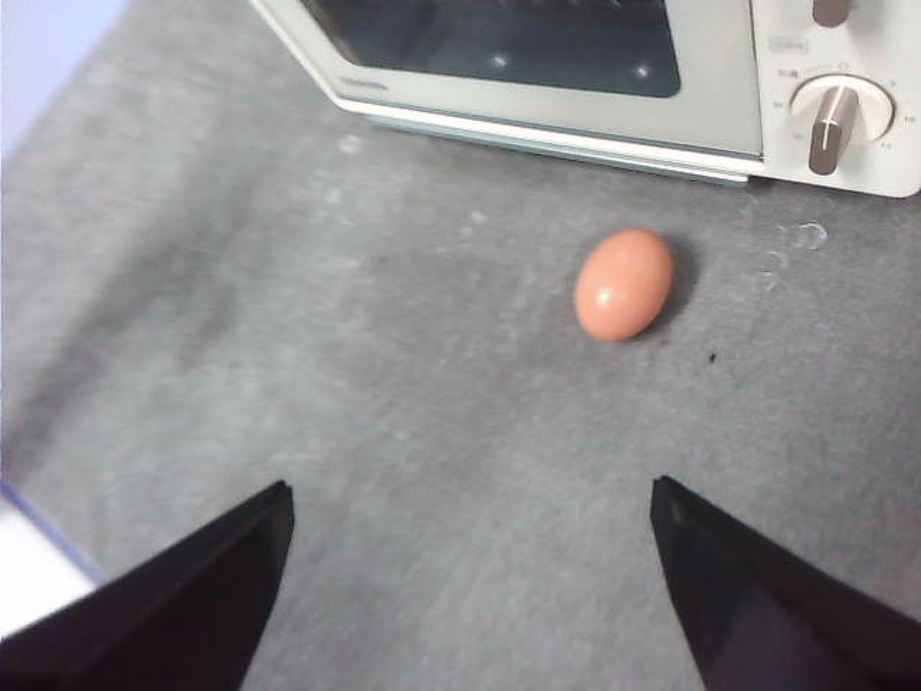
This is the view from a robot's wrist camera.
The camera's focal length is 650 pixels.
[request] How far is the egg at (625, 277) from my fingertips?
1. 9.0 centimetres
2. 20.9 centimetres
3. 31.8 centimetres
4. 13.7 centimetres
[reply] 2
